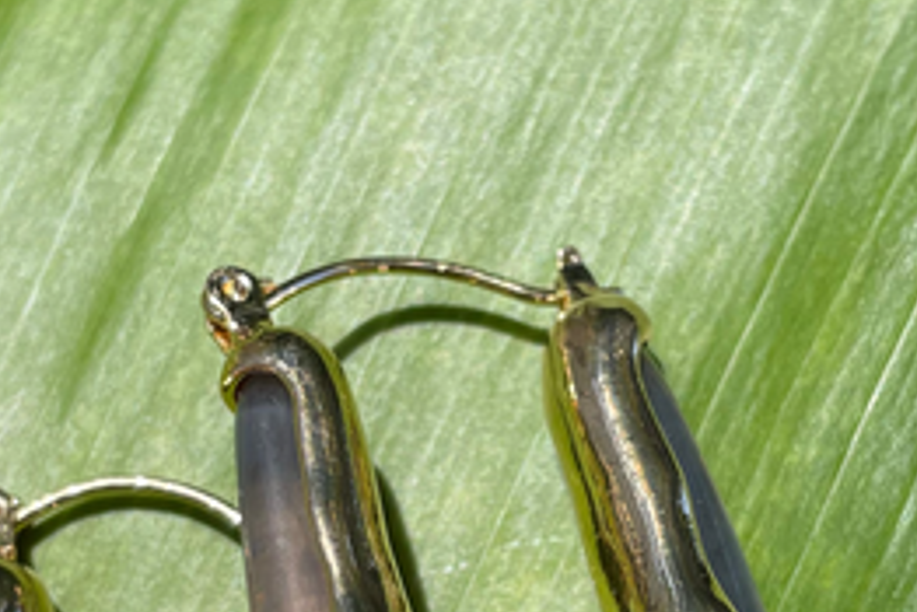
How far from the camera would you say the gold clasp near (267,295) is? About 10.5 cm from the camera.
What is the true length of the gold clasp near (267,295), not its size in pixels? Somewhere around 1.8 cm.
camera to the curved gold metal arc near (614,519) distance pls Its depth is about 10.0 cm.
